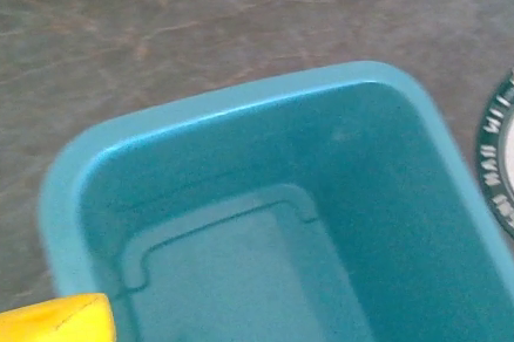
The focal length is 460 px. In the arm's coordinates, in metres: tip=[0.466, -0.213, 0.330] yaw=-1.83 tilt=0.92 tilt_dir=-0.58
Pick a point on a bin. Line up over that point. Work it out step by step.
Bin: pixel (452, 250)
Where the gripper would land: (166, 336)
Offset right in the picture ≈ 0.158 m
Offset up in the picture ≈ 0.048 m
Picture right, in the arm's axes = (cos(yaw), sin(yaw)) = (cos(-1.83), sin(-1.83)) = (-0.256, -0.967)
Picture up, in the arm's axes = (-sin(yaw), cos(yaw)) = (0.967, -0.256)
Move = offset right × picture right + offset up × picture up = 0.158 × (-0.256, -0.967) + 0.048 × (0.967, -0.256) = (0.006, -0.165) m
Goal = tip + move = (0.466, -0.213) + (0.006, -0.165) = (0.472, -0.378) m
Length of the move = √(0.006² + (-0.165)²) = 0.165 m
Lined up before moving (within 0.02 m)? 0.165 ≥ 0.02, so no
